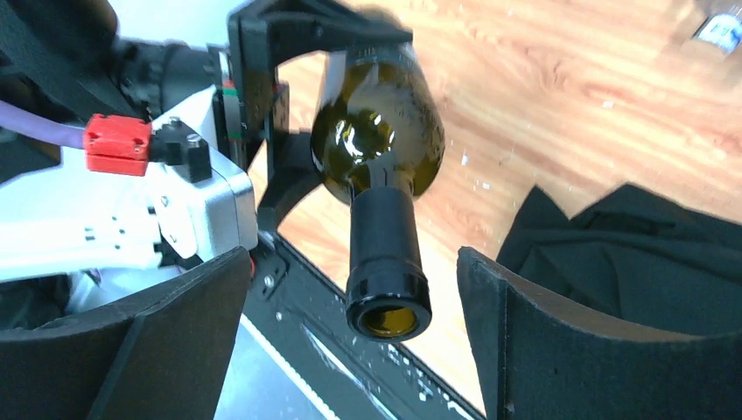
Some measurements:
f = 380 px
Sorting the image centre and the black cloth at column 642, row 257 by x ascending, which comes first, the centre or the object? the centre
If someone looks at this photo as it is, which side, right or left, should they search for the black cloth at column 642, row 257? right
